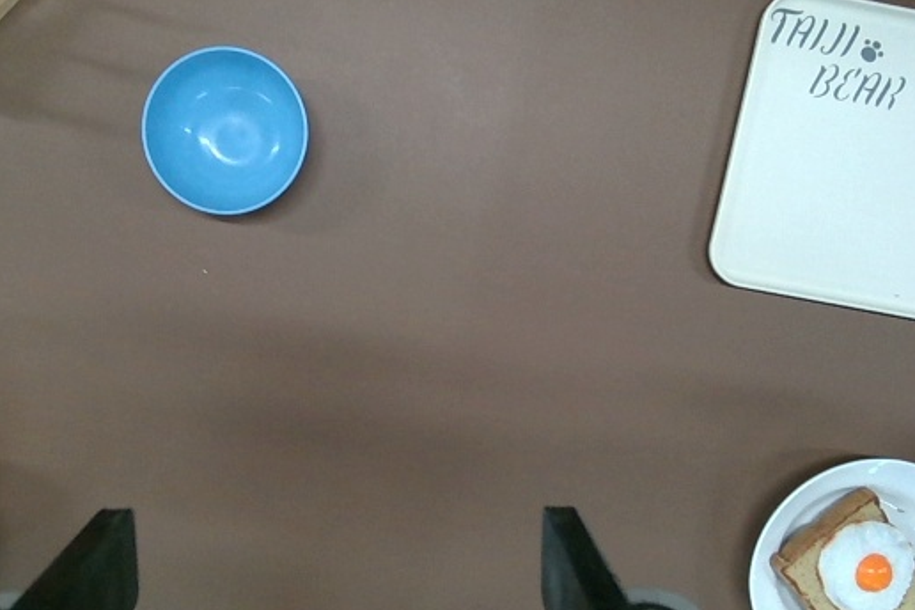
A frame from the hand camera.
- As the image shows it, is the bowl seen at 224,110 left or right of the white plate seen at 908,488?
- Left.
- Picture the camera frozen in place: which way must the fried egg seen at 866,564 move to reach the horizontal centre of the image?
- Left.
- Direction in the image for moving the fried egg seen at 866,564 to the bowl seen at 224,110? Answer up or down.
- Up.
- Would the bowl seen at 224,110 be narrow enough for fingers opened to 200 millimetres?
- Yes.
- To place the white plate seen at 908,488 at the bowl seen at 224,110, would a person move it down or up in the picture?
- Up.
